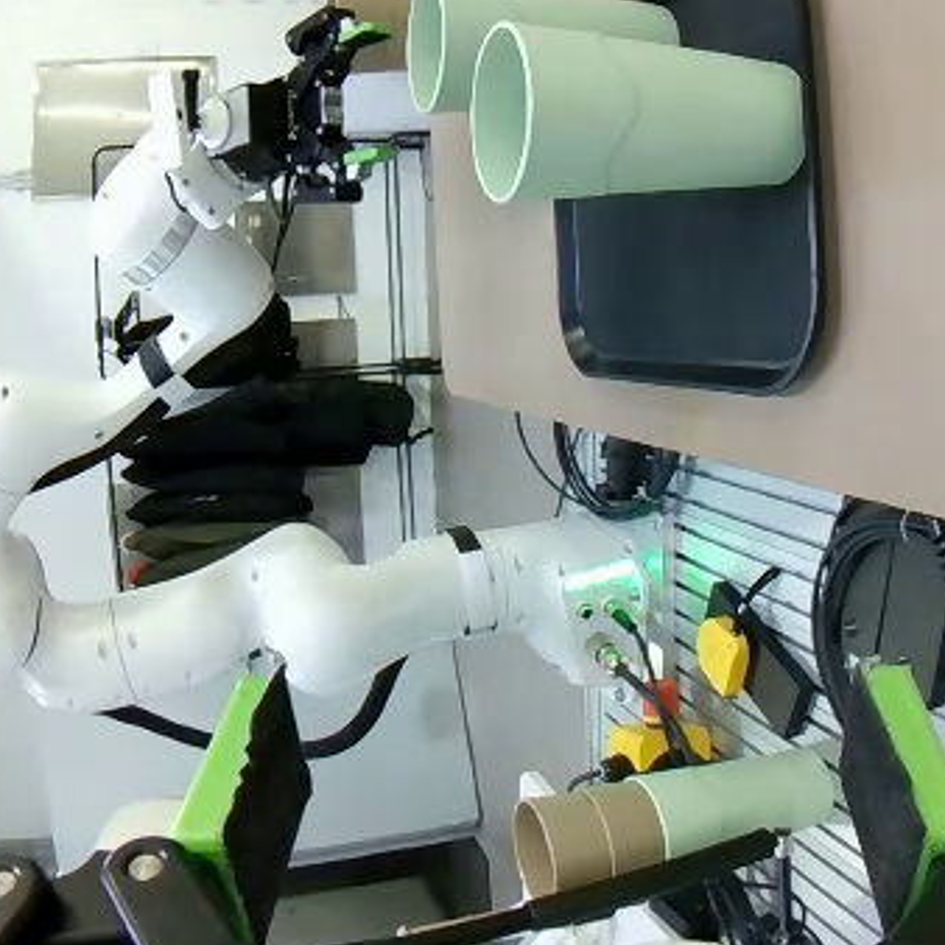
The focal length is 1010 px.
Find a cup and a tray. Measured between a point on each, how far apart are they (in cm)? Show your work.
Cup: at (582, 116), depth: about 44.1 cm
Tray: at (689, 289), depth: about 63.4 cm
Difference across the image: about 9.2 cm
Depth difference = 63.4 - 44.1 = 19.3 cm
Total distance = sqrt(difference across the image^2 + depth difference^2) = sqrt(9.2^2 + 19.3^2) = 21.4 cm
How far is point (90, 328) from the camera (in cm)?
381.6
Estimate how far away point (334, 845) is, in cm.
452.7
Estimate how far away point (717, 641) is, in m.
0.851
